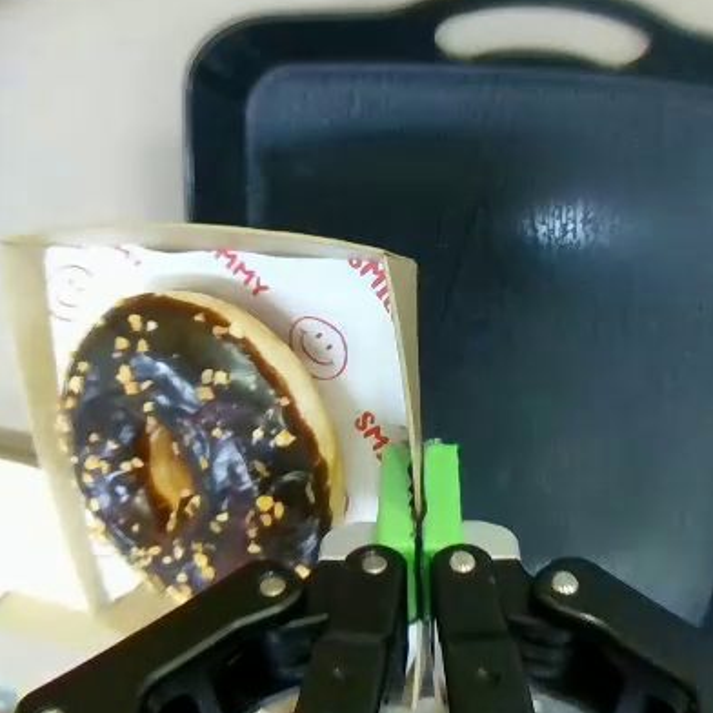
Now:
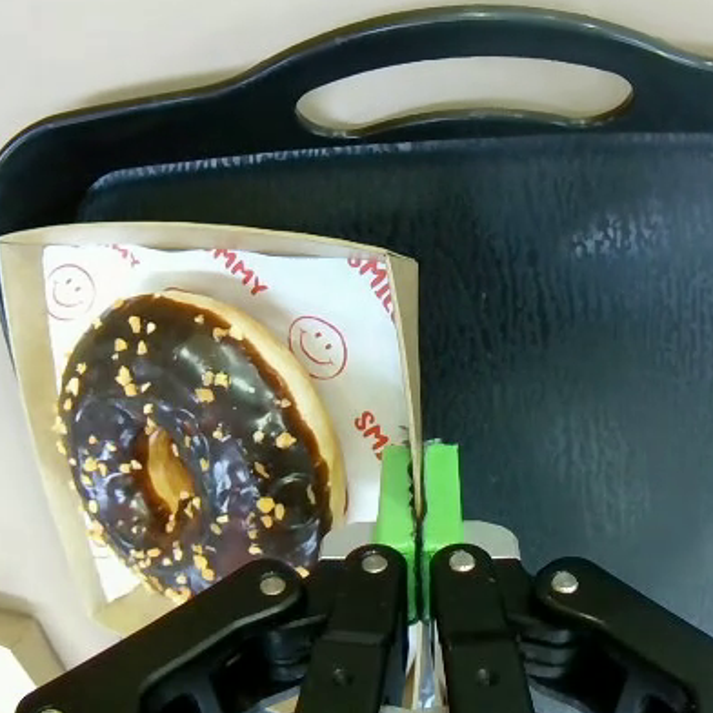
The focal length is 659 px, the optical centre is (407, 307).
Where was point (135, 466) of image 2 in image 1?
moved
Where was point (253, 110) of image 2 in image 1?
[407, 29]
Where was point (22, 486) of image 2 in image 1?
hidden
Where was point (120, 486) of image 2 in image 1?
moved
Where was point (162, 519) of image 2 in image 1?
moved
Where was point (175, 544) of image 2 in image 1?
moved
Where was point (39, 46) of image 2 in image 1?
out of view
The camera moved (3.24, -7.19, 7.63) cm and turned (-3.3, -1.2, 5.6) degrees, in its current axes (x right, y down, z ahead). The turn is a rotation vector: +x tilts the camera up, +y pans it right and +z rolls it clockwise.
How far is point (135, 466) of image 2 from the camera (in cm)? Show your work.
In image 1: it moved, so can't triangulate
Depth by eye ≈ 15.9 cm
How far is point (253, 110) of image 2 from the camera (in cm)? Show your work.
In image 1: (407, 29)
Lens distortion: too large to triangulate
Depth by eye ≈ 15.9 cm
